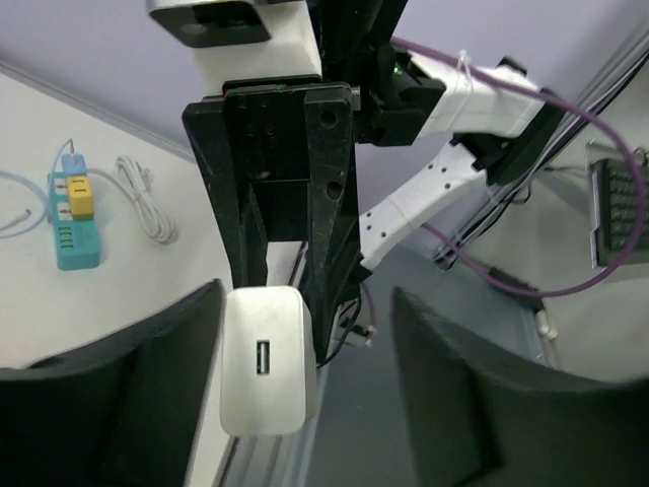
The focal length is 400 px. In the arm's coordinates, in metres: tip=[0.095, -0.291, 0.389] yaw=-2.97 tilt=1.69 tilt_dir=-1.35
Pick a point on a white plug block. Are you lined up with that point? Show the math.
White plug block: at (267, 342)
Going straight down, the gripper lands at: (301, 302)
Error right in the picture ≈ -0.009 m
Error up in the picture ≈ -0.015 m
Picture right, in the arm's axes = (cos(yaw), sin(yaw)) = (cos(-2.97), sin(-2.97)) = (-0.985, -0.171)
Picture up, in the arm's axes = (-sin(yaw), cos(yaw)) = (0.171, -0.985)
Move = error right * picture right + error up * picture up = -0.009 * (-0.985, -0.171) + (-0.015) * (0.171, -0.985) = (0.006, 0.016) m
New position = tip + move = (0.095, -0.291) + (0.006, 0.016) = (0.101, -0.275) m
Distance to move = sqrt(0.006^2 + 0.016^2) = 0.017 m
Lined up (within 0.02 m)? 0.017 < 0.02, so yes
